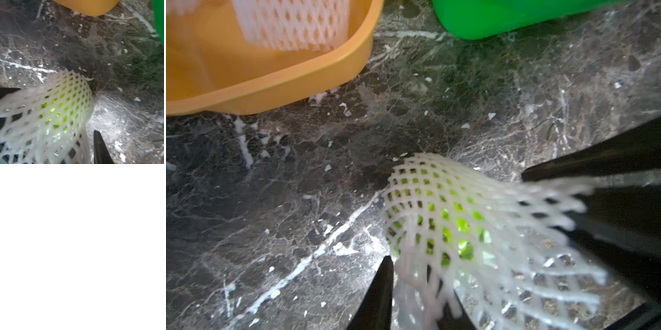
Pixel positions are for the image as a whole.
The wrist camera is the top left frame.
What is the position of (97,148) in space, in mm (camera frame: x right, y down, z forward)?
(12, 47, 69)

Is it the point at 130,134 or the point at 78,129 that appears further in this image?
the point at 130,134

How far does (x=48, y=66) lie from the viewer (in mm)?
184

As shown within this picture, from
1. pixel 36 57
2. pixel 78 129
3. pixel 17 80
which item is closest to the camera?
pixel 78 129

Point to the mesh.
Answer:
[58, 113]

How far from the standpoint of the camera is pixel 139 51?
4.99 inches

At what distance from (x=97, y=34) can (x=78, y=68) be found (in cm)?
5.8

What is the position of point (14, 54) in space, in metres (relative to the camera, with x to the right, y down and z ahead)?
(-0.148, -0.057, 0.211)

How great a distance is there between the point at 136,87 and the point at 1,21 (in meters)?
0.300

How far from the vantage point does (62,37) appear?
0.166 metres

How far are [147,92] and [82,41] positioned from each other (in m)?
0.123

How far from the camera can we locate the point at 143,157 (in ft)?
0.460

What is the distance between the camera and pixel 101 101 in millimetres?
155

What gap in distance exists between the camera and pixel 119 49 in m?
0.136

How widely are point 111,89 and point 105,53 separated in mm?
54

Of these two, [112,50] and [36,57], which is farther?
[36,57]

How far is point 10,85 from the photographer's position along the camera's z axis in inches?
9.00

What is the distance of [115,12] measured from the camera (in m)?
0.132
